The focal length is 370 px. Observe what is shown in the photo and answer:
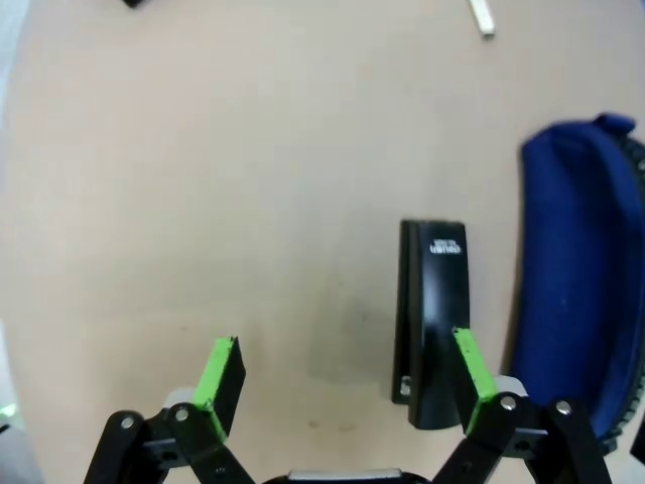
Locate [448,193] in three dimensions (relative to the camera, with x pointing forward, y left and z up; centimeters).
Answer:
(21.6, -7.8, 3.4)

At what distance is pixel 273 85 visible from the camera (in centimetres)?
21.0

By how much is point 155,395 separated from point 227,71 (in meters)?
0.220

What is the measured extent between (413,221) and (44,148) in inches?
10.21

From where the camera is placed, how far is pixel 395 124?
21.3cm

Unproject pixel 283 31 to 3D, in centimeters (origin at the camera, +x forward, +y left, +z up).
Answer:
(20.7, 2.5, 13.9)

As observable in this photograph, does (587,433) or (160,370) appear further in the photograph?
(160,370)

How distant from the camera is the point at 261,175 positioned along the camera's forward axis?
21.3cm

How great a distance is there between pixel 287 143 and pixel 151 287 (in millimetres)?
124

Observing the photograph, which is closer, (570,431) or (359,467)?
(570,431)

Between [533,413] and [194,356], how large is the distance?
197mm

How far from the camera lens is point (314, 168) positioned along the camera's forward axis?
21.4 centimetres

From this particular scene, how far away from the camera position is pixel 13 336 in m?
0.213

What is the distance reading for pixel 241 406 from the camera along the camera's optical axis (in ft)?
0.729

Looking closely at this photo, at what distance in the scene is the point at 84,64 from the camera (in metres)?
0.203

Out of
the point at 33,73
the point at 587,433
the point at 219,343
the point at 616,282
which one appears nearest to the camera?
the point at 587,433

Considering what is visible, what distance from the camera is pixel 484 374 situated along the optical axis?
104mm
